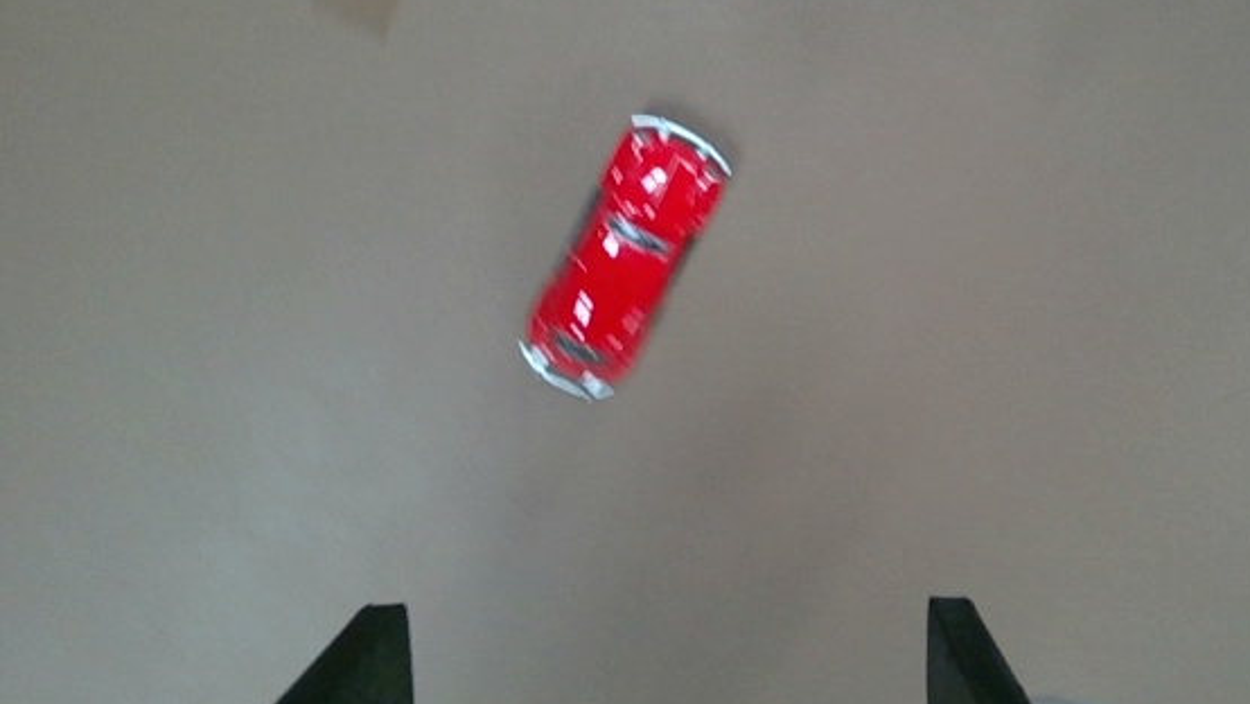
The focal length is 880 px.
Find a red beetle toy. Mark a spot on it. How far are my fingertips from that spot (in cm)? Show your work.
Where the fingertips would meet: pixel (674, 618), depth ≈ 16.4 cm
Red beetle toy: pixel (664, 181), depth ≈ 34.1 cm
Ahead = object depth - fingertip depth = 34.1 - 16.4 = 17.7 cm
Right of the fingertips ≈ -1.5 cm
Down from the fingertips ≈ -10.3 cm
Total distance = √(ahead² + right² + down²) = √(17.7² + (-1.5)² + (-10.3)²) = 20.5 cm
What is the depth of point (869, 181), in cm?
36.6
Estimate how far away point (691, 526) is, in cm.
39.8
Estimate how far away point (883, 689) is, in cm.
42.7
